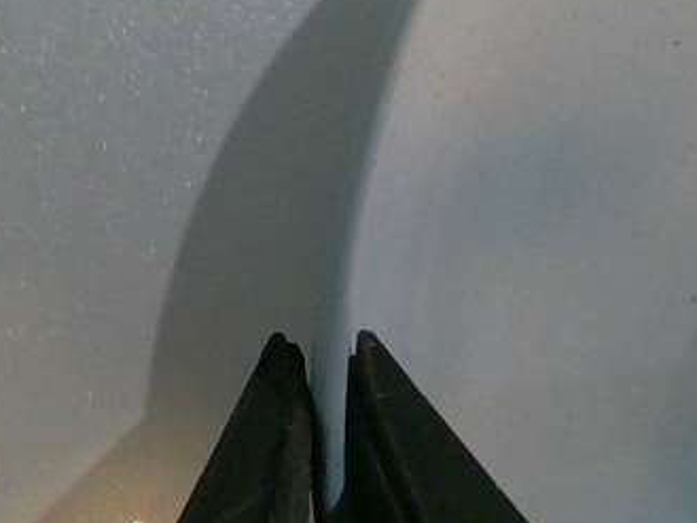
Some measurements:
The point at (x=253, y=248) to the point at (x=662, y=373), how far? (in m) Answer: Close to 0.064 m.
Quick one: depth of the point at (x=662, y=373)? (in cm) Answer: 13.3 cm.
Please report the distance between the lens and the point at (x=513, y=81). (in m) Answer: Close to 0.115 m.
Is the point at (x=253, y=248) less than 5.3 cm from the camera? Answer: No
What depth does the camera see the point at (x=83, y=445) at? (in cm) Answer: 11.2 cm or so.
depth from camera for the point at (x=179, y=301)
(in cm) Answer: Close to 11.5 cm.
